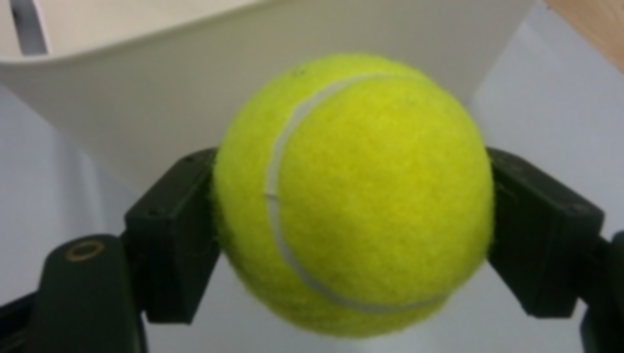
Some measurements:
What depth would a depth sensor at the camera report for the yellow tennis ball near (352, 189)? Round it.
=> approximately 7 cm
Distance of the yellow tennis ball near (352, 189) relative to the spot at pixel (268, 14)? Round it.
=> approximately 7 cm
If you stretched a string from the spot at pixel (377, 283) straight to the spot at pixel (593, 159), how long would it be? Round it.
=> approximately 25 cm
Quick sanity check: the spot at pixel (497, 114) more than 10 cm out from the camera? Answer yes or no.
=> yes
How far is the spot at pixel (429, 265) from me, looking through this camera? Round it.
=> approximately 7 cm
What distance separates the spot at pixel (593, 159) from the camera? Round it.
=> approximately 25 cm
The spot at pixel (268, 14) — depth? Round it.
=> approximately 11 cm
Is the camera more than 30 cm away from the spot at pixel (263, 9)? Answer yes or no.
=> no
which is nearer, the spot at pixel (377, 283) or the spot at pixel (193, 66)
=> the spot at pixel (377, 283)
